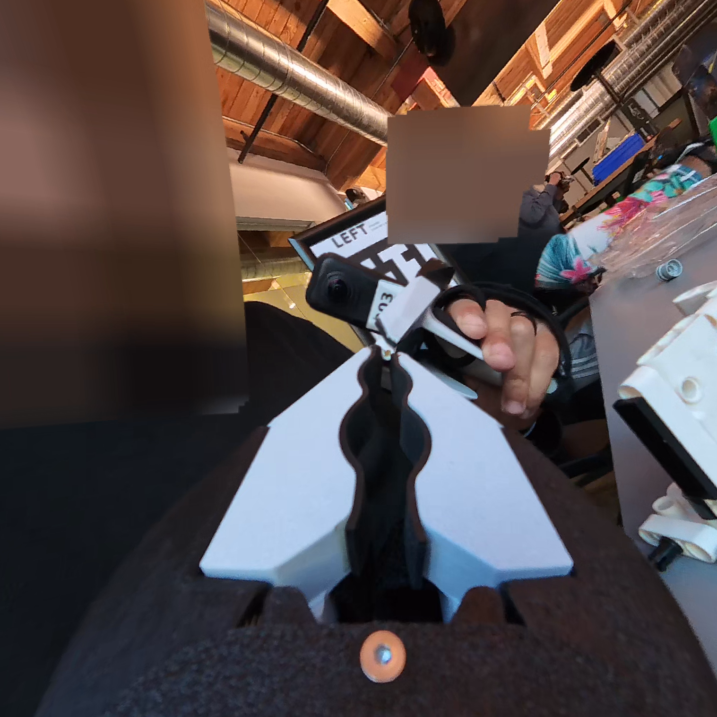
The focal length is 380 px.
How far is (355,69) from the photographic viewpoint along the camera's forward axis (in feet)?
13.107

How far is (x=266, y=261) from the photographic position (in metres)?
4.155

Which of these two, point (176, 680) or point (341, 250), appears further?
point (341, 250)

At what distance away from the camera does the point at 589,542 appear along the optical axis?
62 mm

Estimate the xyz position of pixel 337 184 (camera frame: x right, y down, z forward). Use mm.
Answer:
(-201, -1888, 4459)

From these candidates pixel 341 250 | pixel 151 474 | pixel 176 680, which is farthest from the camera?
pixel 341 250

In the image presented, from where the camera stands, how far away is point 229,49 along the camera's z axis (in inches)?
82.60

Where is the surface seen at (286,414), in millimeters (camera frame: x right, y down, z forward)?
(-18, 15, 101)

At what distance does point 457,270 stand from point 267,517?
2.320ft

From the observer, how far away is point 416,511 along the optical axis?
7.0 centimetres

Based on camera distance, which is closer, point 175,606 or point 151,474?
point 175,606

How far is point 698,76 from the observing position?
3.553 feet

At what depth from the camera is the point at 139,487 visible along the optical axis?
0.234 metres

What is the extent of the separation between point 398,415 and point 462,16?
4469 millimetres

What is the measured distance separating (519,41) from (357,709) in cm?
458.8

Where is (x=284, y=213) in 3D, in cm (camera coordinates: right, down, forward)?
(-59.0, -116.5, 333.9)

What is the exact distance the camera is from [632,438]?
0.567ft

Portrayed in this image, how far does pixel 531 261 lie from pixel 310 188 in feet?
11.561

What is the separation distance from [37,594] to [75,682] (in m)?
0.190

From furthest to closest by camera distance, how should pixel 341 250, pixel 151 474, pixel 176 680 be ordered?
pixel 341 250
pixel 151 474
pixel 176 680

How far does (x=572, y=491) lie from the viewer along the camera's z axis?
7.2 centimetres

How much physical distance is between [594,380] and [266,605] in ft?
1.437
